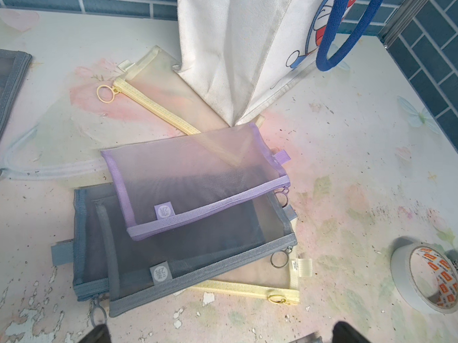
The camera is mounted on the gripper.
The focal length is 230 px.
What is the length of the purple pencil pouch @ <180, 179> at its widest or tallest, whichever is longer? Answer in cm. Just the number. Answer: 22.1
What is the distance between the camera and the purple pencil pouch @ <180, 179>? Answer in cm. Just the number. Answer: 31.4
